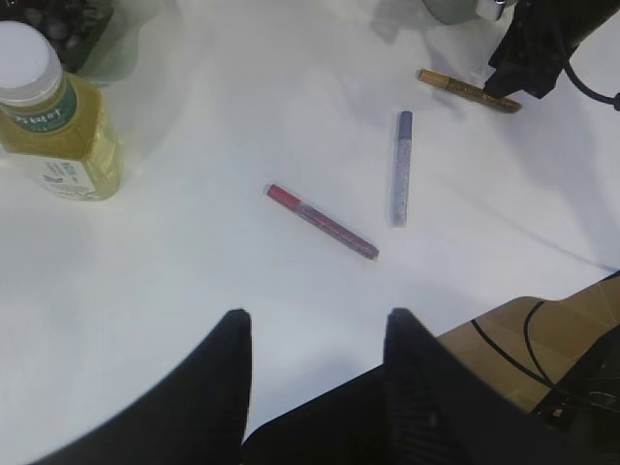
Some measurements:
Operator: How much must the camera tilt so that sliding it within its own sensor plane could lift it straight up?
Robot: 73 degrees
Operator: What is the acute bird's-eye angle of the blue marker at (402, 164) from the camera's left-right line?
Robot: 85 degrees
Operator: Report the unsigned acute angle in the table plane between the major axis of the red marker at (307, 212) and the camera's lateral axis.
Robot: 30 degrees
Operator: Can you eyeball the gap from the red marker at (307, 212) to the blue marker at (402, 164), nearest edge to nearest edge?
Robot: 1.5 inches
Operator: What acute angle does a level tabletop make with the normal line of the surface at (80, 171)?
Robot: 1 degree
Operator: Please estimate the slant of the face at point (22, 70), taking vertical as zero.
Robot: 84 degrees
